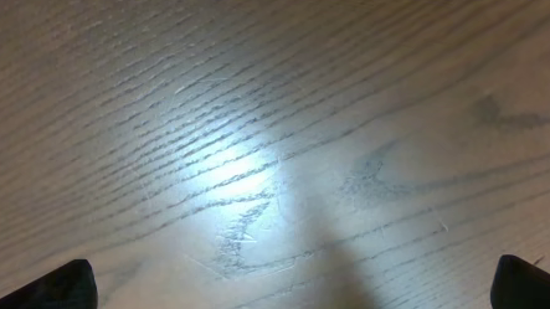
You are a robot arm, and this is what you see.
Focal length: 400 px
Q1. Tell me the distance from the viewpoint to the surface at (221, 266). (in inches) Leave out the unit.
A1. 9.7

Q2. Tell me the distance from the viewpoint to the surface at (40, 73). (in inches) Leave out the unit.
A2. 7.2

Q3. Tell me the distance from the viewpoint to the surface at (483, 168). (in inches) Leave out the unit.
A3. 9.1

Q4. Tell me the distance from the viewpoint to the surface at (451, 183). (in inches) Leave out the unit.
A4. 9.2

